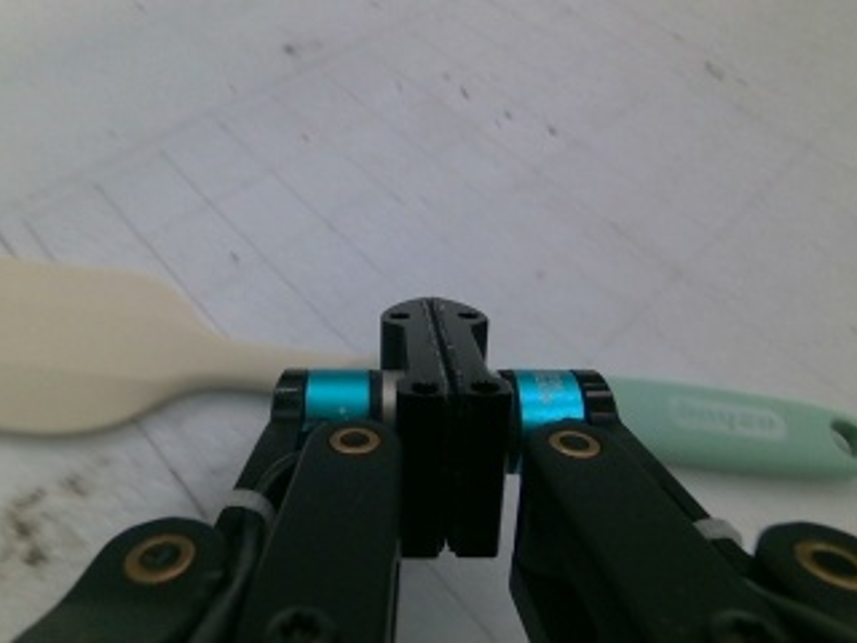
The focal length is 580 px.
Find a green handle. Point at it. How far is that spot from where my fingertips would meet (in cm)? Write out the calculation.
Where the fingertips would meet: at (421, 360), depth ≈ 11.4 cm
Green handle: at (705, 427), depth ≈ 9.8 cm
Ahead = object depth - fingertip depth = 9.8 - 11.4 = -1.6 cm
Right of the fingertips ≈ 4.7 cm
Down from the fingertips ≈ 1.0 cm
Total distance = sqrt(ahead^2 + right^2 + down^2) = sqrt((-1.6)^2 + 4.7^2 + 1.0^2) = 5.1 cm
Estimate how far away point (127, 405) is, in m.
0.120
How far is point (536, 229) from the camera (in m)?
0.156
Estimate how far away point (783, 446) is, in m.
0.101
